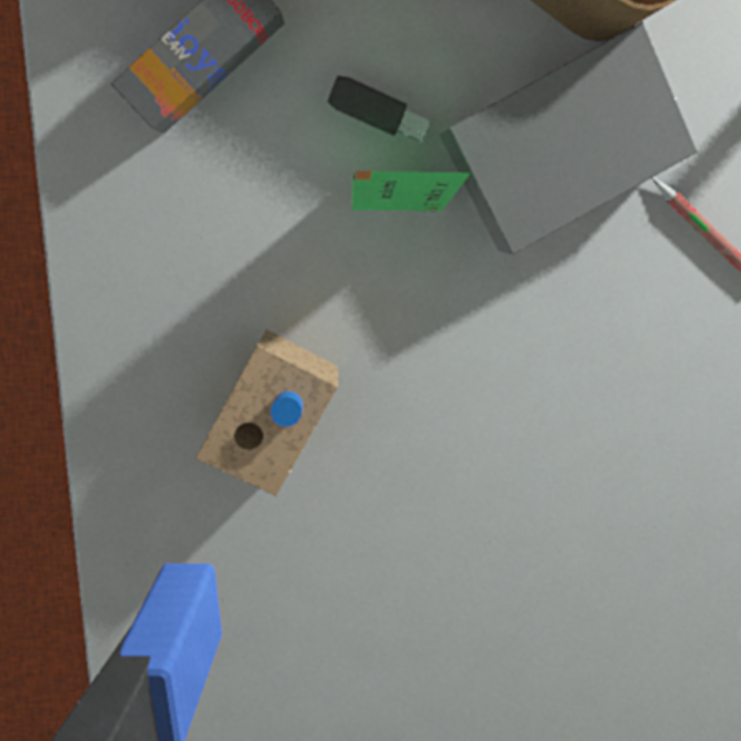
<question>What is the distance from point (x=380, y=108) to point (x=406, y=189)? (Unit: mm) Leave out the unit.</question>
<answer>60</answer>
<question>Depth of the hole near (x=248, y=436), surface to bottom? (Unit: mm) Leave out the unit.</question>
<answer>23</answer>
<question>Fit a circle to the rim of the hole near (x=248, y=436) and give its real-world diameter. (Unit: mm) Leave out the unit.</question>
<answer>15</answer>
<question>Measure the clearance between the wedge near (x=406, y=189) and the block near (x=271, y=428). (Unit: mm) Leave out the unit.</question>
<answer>84</answer>
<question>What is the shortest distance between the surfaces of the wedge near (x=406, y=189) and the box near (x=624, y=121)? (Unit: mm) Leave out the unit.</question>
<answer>10</answer>
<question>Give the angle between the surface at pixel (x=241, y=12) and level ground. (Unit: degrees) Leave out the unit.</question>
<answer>0</answer>
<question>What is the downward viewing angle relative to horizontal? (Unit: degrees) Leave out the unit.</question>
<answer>77</answer>
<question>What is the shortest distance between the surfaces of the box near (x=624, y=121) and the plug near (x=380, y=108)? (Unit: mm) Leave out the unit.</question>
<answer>8</answer>
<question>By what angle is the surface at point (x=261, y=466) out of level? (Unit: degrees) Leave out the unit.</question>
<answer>0</answer>
